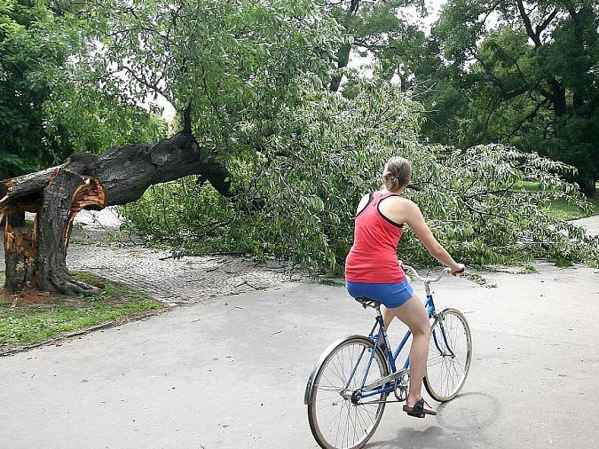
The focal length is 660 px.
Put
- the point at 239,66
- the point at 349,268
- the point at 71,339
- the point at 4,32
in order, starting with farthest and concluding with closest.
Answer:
1. the point at 4,32
2. the point at 239,66
3. the point at 71,339
4. the point at 349,268

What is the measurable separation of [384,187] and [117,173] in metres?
6.01

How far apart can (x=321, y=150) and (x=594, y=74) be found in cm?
2553

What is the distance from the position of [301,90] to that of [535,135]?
81.7 feet

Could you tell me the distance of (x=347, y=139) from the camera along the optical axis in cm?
999

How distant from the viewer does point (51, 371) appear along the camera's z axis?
18.3ft

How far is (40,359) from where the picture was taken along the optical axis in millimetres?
5902

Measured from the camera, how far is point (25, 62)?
14.8 meters

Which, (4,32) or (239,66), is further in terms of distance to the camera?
(4,32)

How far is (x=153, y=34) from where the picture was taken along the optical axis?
9.08 metres

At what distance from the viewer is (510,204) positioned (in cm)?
1139

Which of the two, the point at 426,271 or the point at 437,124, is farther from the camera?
the point at 437,124

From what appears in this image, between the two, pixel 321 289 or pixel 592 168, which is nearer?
pixel 321 289

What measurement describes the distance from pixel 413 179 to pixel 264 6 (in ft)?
12.1

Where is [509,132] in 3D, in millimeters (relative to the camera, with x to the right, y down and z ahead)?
(11376, -4969, 35311)

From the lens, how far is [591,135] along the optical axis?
30204 mm

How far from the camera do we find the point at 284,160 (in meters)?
9.74

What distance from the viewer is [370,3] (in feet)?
112

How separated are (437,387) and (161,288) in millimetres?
5224

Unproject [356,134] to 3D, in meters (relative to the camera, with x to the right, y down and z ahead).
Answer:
(0.88, -1.39, 10.09)

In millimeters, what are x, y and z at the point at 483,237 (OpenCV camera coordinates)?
(3176, 222, 11323)

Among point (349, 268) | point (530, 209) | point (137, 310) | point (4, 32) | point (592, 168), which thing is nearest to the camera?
point (349, 268)

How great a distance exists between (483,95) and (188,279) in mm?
27321
